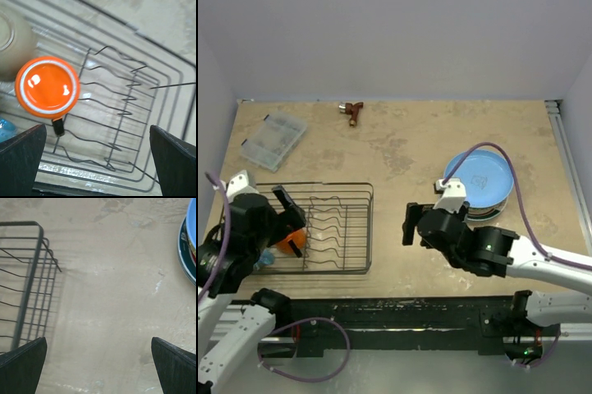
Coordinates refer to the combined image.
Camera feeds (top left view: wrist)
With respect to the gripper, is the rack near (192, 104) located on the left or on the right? right
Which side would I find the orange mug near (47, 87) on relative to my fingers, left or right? left
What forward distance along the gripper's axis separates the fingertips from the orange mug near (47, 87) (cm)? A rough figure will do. 8 cm
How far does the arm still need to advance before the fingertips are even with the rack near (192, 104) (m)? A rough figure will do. 0.21 m
